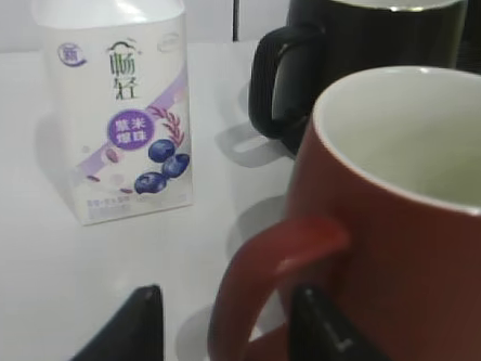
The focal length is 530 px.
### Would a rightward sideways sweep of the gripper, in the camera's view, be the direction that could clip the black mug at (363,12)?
Yes

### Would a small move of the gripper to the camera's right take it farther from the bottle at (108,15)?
Yes

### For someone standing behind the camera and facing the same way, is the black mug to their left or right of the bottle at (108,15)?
Right

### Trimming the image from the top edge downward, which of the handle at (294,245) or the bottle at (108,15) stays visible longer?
The handle

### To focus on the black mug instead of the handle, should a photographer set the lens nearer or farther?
Farther

